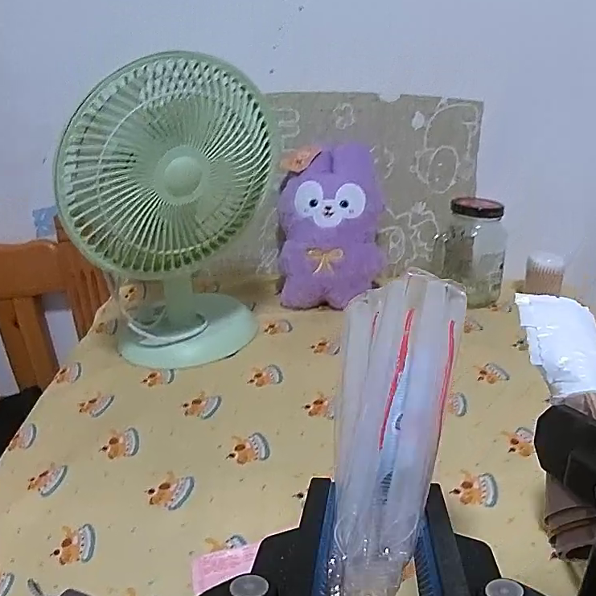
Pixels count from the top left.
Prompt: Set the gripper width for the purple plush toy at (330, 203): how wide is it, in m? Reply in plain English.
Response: 0.123 meters

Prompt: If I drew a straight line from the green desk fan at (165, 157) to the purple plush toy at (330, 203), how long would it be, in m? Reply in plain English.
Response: The distance is about 0.269 meters.

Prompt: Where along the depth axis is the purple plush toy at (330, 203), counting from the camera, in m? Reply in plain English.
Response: It's roughly 0.603 meters from the lens.

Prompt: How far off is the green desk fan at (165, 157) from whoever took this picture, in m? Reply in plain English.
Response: I'd estimate 0.365 meters.

